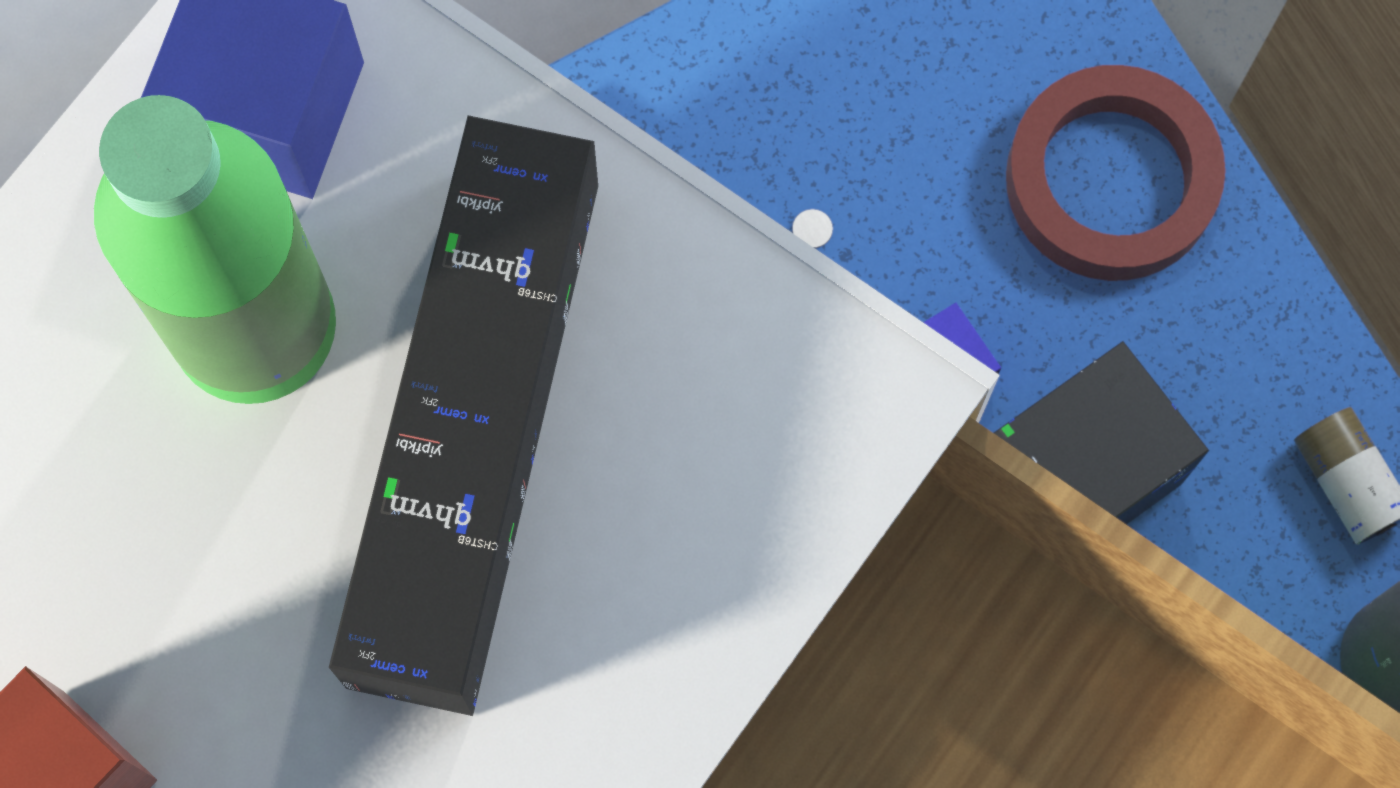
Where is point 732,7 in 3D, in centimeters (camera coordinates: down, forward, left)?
(-20.5, 141.5, -1.7)

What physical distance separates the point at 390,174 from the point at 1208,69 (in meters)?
1.621

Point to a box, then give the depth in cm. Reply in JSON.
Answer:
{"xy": [467, 417], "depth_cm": 81.5}

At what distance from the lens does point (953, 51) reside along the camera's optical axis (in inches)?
55.51

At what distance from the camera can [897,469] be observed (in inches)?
33.77

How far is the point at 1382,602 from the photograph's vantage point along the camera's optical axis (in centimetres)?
125.8

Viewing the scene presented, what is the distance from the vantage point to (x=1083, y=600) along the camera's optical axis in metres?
0.941

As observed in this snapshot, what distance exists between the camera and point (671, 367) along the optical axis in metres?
0.866

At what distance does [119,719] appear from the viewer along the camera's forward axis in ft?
2.742

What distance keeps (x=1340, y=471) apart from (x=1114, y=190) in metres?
0.189

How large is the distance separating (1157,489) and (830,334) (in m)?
0.453

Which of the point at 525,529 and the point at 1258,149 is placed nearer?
the point at 525,529

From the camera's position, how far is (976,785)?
0.924 m

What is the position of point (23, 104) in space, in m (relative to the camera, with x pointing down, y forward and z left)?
(-0.153, 1.416, 0.358)

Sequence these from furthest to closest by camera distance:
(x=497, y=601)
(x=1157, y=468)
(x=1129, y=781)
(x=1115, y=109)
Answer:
(x=1115, y=109), (x=1157, y=468), (x=1129, y=781), (x=497, y=601)

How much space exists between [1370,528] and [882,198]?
29.8cm

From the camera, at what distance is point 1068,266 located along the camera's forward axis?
1374 mm

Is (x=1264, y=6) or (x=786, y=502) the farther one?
(x=1264, y=6)
